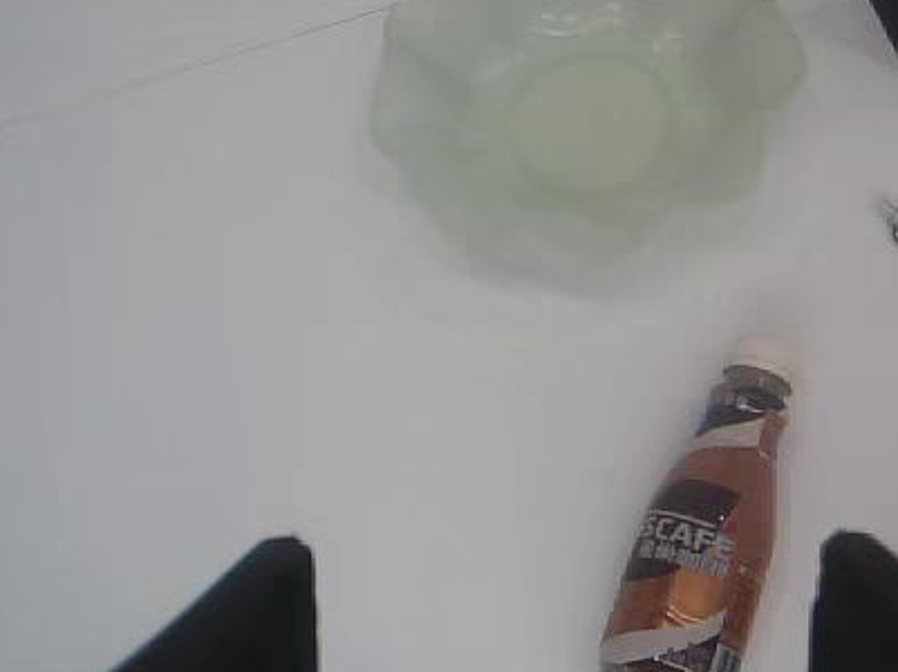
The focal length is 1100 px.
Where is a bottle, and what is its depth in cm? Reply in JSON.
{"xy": [672, 641], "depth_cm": 44.2}
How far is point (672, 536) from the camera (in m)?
0.460
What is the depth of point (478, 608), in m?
0.514
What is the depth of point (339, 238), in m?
0.596
